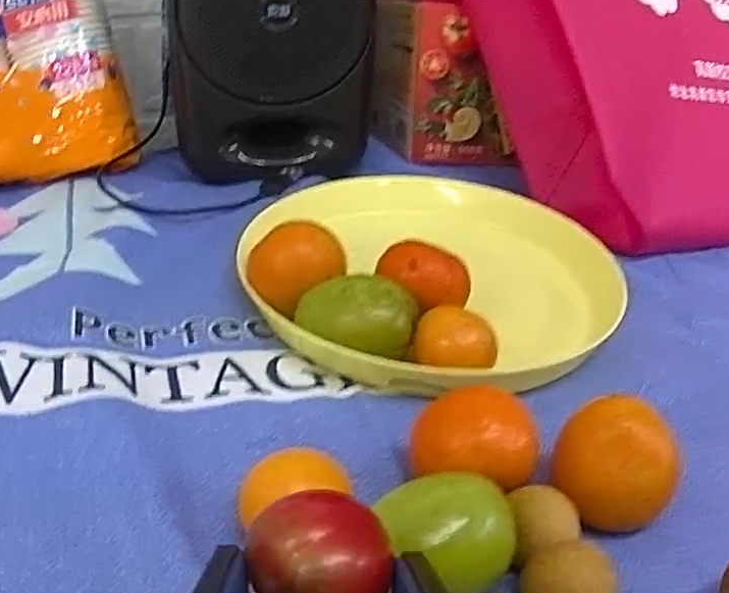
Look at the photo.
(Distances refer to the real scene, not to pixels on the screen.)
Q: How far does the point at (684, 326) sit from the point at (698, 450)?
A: Looks like 0.107 m.
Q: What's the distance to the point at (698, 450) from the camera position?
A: I'd estimate 0.270 m.
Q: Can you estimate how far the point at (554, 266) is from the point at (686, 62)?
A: About 0.189 m.
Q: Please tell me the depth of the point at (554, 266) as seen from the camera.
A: The camera is 0.395 m from the point at (554, 266).
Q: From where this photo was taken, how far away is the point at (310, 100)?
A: The depth is 0.459 m.
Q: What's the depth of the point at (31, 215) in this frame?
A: Depth: 0.410 m.
